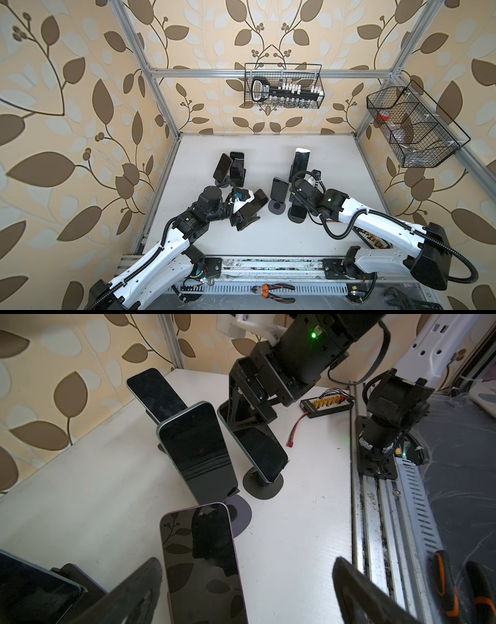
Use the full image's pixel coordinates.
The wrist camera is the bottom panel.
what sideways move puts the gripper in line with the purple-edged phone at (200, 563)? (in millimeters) left 46
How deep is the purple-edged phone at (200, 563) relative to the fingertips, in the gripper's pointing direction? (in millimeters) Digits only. 50
